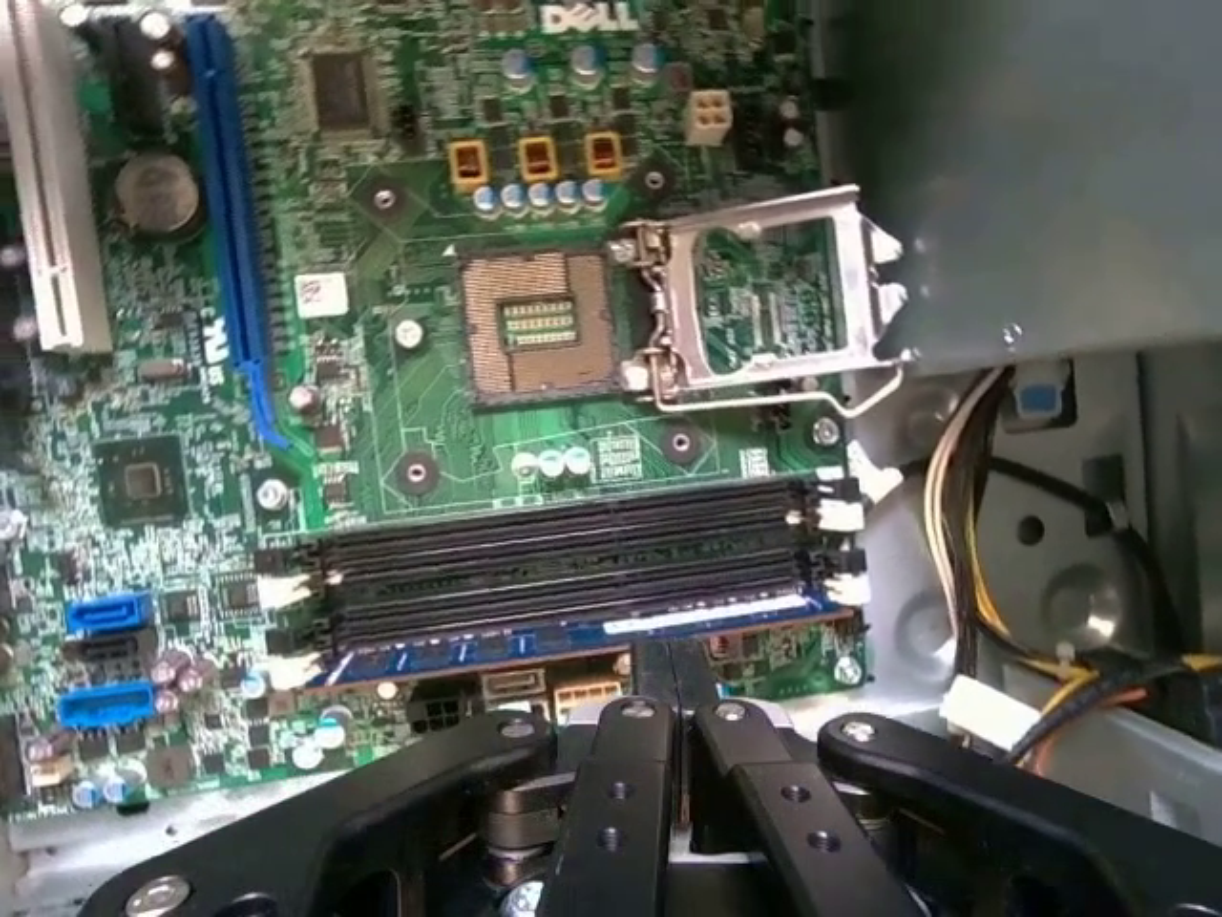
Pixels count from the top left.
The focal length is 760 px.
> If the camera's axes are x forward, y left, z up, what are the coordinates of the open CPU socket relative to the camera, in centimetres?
[20.9, 2.1, 3.9]
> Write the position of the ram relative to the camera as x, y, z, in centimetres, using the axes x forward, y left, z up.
[19.2, 1.0, -4.5]
